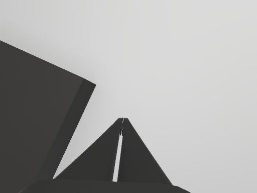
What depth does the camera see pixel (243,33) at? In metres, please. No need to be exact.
0.17 metres from the camera.

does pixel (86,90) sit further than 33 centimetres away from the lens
No.

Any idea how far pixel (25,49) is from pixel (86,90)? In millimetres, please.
Best guess: 110 millimetres.

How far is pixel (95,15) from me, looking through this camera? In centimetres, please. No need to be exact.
Around 16 centimetres.

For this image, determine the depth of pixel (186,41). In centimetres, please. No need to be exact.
The camera is 16 centimetres from pixel (186,41).

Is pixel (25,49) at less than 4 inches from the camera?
No.

